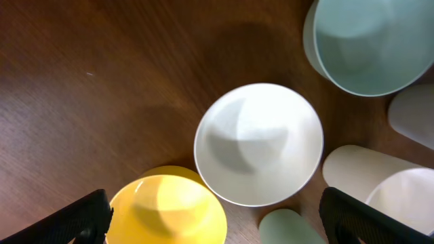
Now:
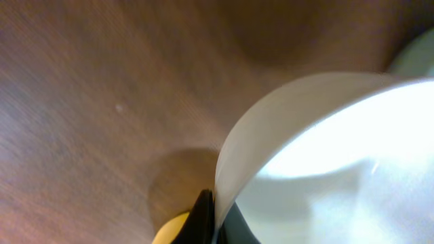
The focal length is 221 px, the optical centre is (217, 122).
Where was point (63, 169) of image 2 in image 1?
[46, 133]
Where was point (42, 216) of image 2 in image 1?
[29, 180]
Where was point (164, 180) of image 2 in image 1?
[131, 139]
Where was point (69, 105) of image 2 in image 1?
[50, 74]
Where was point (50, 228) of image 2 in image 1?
[36, 192]
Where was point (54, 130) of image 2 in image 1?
[39, 97]
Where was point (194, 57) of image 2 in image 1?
[144, 28]
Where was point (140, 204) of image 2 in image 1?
[113, 164]
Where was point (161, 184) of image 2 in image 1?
[129, 143]
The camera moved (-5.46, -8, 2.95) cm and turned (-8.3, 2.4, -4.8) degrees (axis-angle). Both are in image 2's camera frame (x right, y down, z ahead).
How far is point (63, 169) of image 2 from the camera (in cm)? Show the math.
Same point in image 1: (46, 133)
Lens distortion: small
Without the rotation = (46, 133) rotated by (8.3, -2.4, 4.8) degrees = (30, 85)
Parallax in y = 85 - 169 = -84 px
Pixels from centre = 85 - 122 = -37 px
Depth = (focal length * move down - pixels from centre * move ahead) / parallax = (221 * (-8) - (-37) * 2.95) / (-84) = (-1768 - (-109.15)) / (-84) = -1658.85 / (-84) = 19.7 cm
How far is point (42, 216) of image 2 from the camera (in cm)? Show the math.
Same point in image 1: (29, 180)
Lens distortion: small
Without the rotation = (29, 180) rotated by (8.3, -2.4, 4.8) degrees = (14, 132)
Parallax in y = 132 - 216 = -84 px
Pixels from centre = 132 - 122 = 10 px
Depth = (focal length * move down - pixels from centre * move ahead) / parallax = (221 * (-8) - 10 * 2.95) / (-84) = (-1768 - 29.5) / (-84) = -1797.5 / (-84) = 21.4 cm
